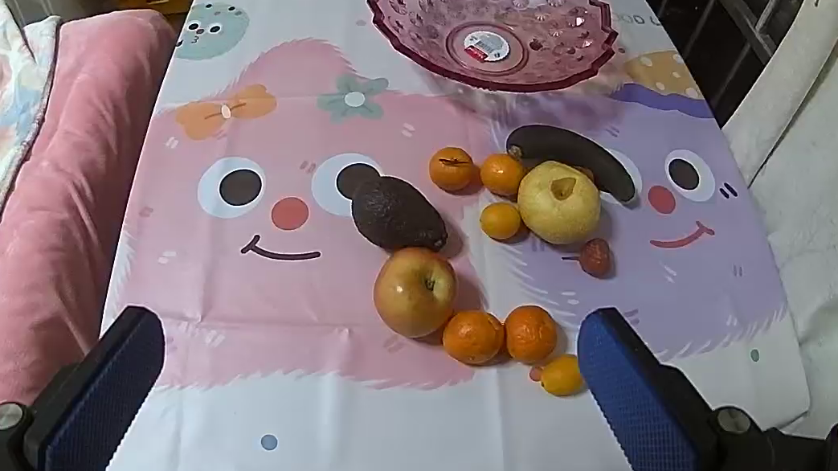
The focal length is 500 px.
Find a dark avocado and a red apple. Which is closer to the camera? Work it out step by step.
Dark avocado: at (392, 212), depth: about 38.3 cm
Red apple: at (414, 288), depth: about 34.1 cm
Depths: 34.1 < 38.3
Answer: red apple
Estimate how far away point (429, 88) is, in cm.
52.5
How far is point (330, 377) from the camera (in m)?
0.36
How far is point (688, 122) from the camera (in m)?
0.49
